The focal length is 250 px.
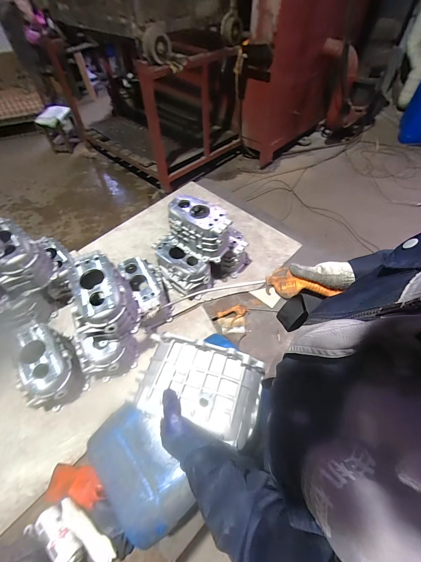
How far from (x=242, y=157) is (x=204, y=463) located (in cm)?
257.3

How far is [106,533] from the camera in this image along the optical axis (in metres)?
0.647

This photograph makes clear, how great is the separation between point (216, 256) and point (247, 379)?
545 millimetres

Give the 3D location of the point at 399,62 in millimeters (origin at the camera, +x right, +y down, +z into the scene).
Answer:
(1422, -1646, 1900)

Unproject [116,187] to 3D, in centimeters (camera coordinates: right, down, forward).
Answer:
(-95.0, -94.6, 255.4)

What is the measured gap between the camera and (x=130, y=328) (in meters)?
0.825

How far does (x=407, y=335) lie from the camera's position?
0.502 ft

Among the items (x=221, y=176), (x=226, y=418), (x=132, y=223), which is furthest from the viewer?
(x=221, y=176)

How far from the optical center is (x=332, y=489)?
136mm

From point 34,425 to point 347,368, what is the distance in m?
0.978

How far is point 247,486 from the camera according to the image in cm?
32.6

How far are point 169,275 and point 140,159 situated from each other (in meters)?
1.858

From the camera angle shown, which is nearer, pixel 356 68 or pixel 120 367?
pixel 120 367

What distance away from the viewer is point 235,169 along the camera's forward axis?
2472mm

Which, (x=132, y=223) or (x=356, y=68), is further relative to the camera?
(x=356, y=68)

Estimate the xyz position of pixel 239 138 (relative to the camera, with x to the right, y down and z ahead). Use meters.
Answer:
(0.270, -1.313, 2.328)

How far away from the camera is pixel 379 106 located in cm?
215.8

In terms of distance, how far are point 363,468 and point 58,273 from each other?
1.087m

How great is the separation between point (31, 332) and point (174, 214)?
0.621m

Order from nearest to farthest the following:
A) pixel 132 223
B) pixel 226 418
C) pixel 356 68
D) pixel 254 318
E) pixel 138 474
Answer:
1. pixel 226 418
2. pixel 138 474
3. pixel 254 318
4. pixel 132 223
5. pixel 356 68

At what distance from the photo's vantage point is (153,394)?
1.654ft

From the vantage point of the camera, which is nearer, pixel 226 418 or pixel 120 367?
pixel 226 418

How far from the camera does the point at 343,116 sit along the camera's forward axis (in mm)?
1932
